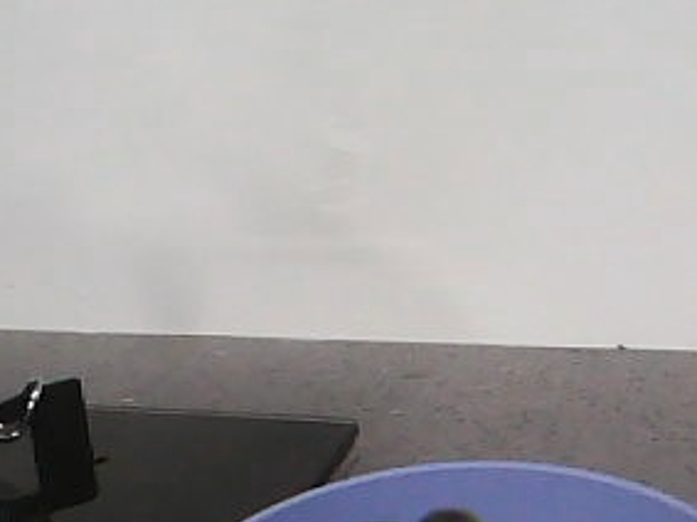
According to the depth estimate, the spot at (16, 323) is 0.695 m from the camera.
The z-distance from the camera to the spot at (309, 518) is 0.330 m.
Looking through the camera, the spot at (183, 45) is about 0.604 m away.
